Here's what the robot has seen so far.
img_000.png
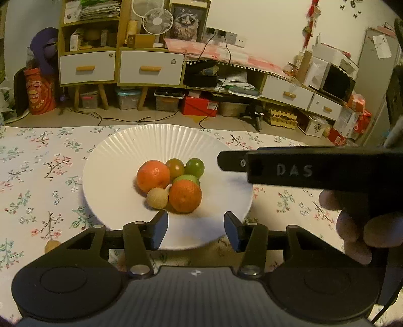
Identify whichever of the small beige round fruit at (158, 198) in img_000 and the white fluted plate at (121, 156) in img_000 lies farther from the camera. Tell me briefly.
That's the white fluted plate.

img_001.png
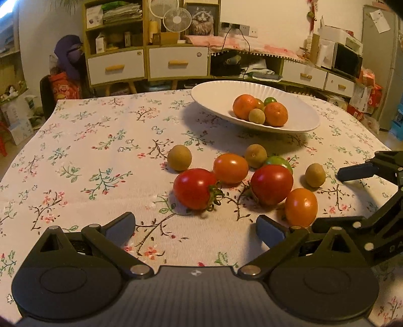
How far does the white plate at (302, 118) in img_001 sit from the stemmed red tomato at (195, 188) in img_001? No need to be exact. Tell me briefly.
Approximately 23 cm.

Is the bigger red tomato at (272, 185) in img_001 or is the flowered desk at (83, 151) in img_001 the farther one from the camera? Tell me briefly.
The flowered desk is the farther one.

